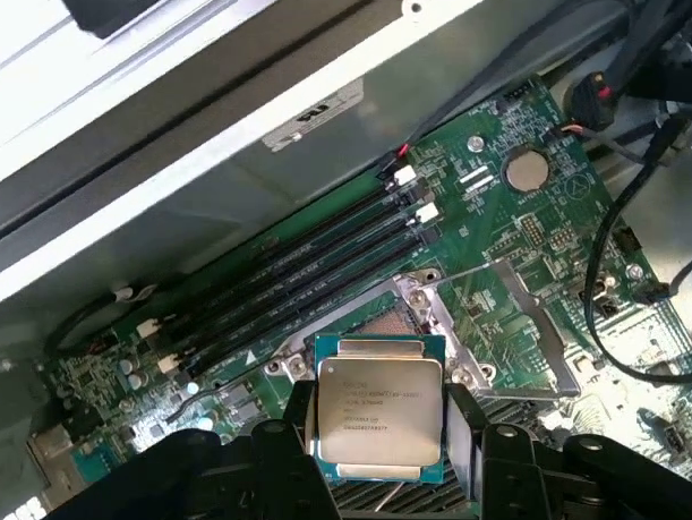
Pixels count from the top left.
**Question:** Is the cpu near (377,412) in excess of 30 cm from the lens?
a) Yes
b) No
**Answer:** b)

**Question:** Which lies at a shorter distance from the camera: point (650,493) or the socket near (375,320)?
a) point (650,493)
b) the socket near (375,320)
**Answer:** a)

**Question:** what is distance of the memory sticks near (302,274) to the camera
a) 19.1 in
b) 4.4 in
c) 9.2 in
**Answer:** c)

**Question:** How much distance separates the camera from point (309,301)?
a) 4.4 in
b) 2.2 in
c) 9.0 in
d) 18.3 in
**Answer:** c)

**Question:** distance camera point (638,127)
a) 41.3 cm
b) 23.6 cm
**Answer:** b)

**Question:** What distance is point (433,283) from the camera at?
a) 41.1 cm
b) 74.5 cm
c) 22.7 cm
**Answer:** c)

